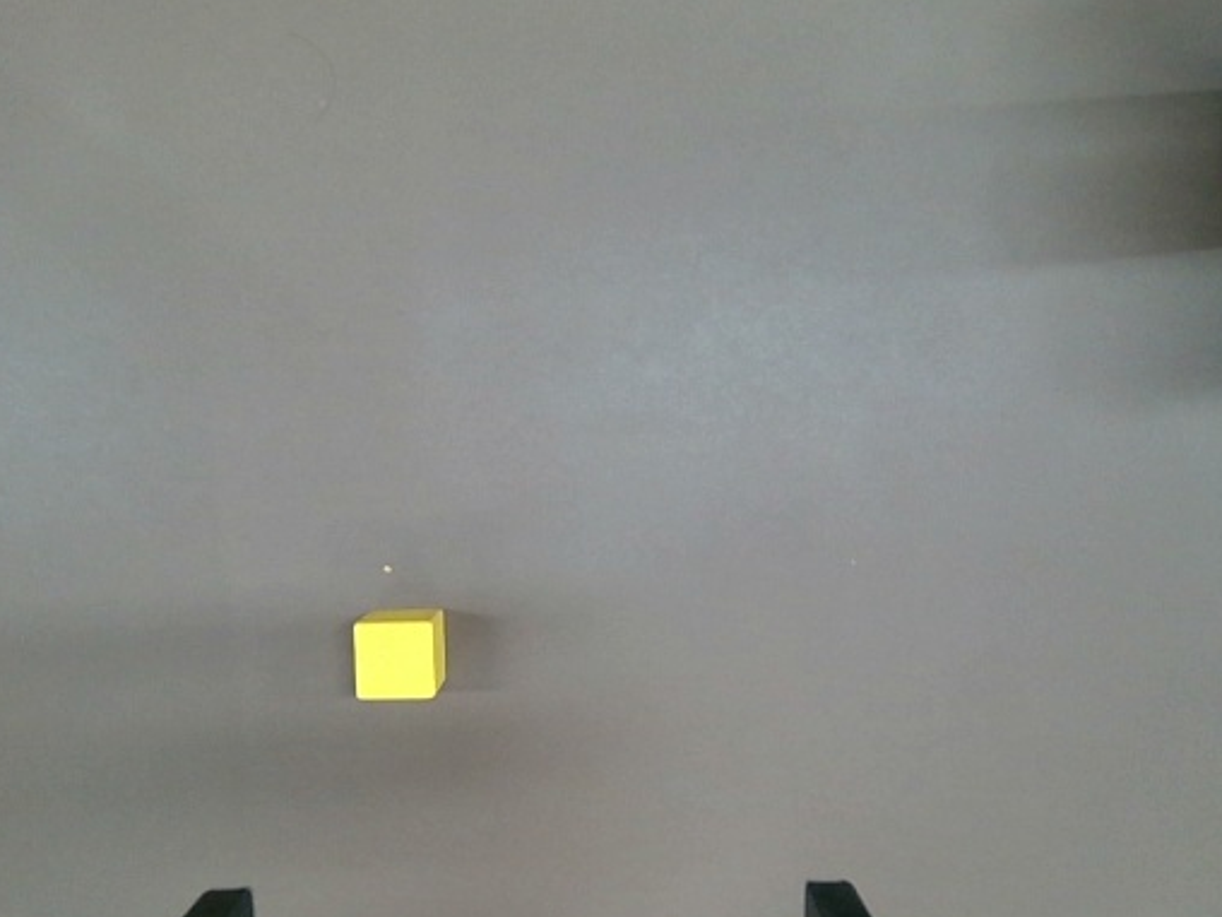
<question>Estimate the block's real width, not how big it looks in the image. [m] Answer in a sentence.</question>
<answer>The estimated width of the block is 0.054 meters.</answer>
